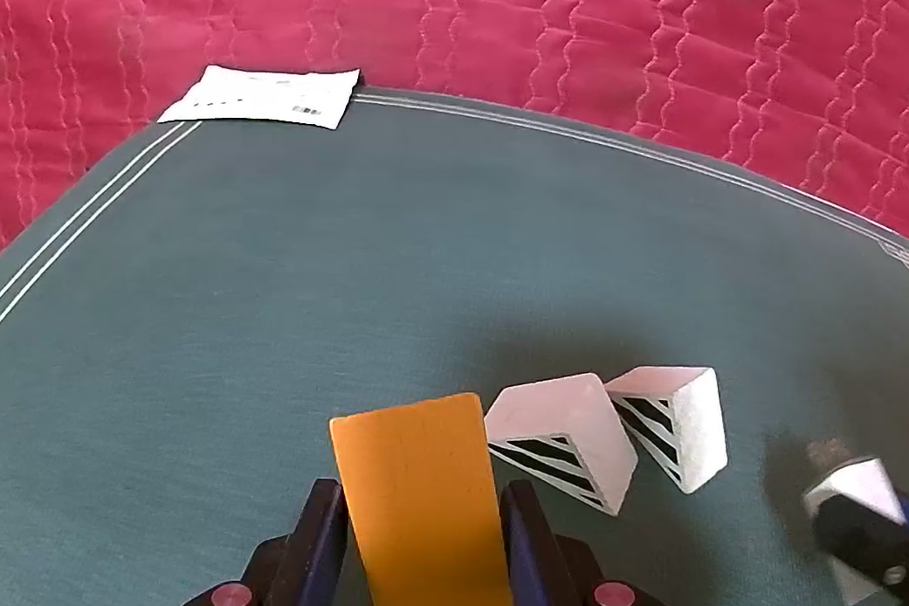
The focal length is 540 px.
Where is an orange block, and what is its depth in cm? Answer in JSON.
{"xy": [416, 471], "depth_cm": 10.0}
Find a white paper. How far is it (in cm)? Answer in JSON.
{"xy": [276, 96], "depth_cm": 38.1}
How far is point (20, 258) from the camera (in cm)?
22.9
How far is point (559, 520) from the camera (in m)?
0.170
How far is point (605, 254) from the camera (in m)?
0.284
